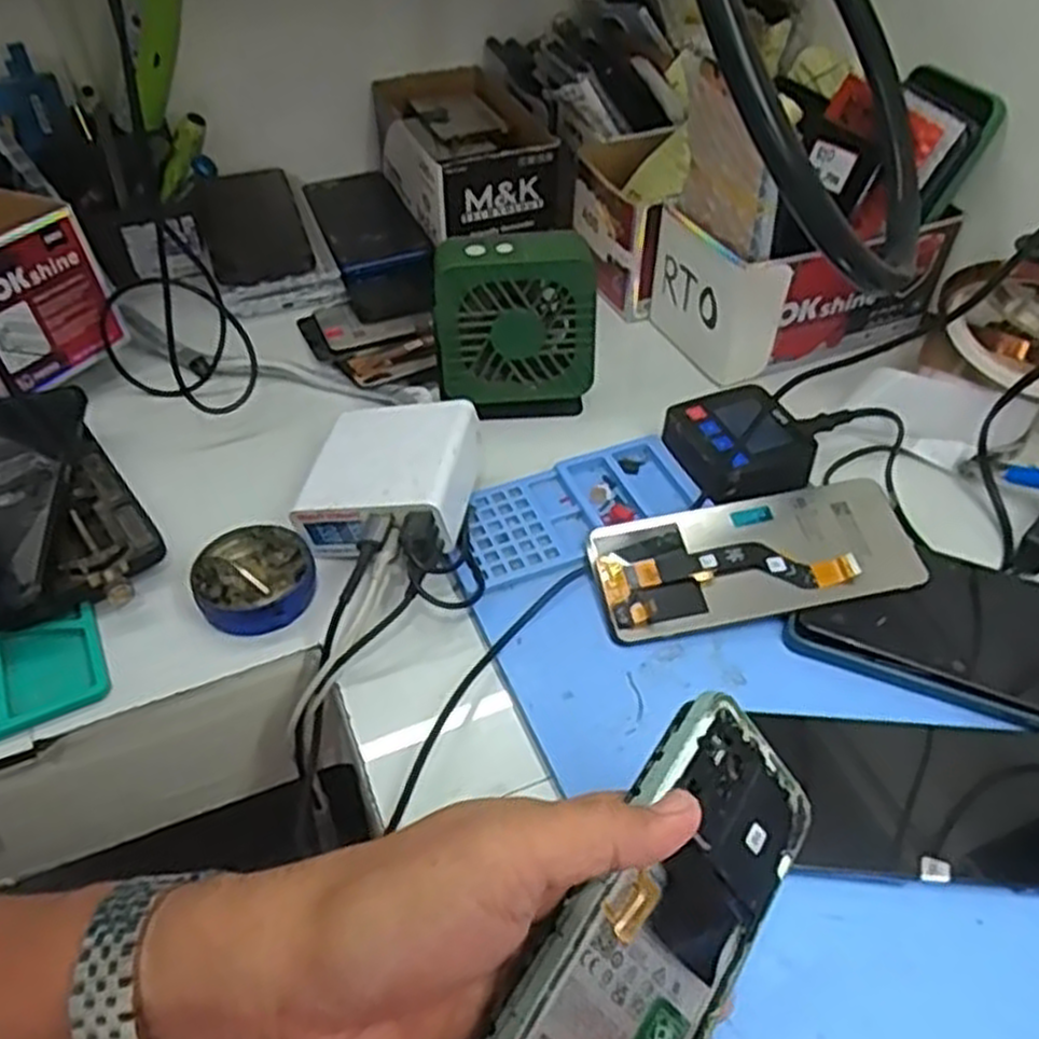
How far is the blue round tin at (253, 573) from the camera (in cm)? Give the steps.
Edges: (189, 580), (316, 580)
Actual size ≈ 6.7 cm
Size in pixels = 316 − 189 = 127 px
Focal length ≈ 870 px
Depth = focal length × actual size ÷ size in pixels = 870 × 6.7 ÷ 127 = 45.9 cm
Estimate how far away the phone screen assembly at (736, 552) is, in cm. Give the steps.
Edges: (600, 590), (906, 532)
Actual size ≈ 16.5 cm
Size in pixels = √((906 − 600)² + (590 − 532)²) = 311 px
Depth = focal length × actual size ÷ size in pixels = 870 × 16.5 ÷ 311 = 46.2 cm
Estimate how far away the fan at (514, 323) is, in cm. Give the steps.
Edges: (514, 233), (514, 417)
Actual size ≈ 11.5 cm
Size in pixels = 417 − 233 = 184 px
Depth = focal length × actual size ÷ size in pixels = 870 × 11.5 ÷ 184 = 54.4 cm
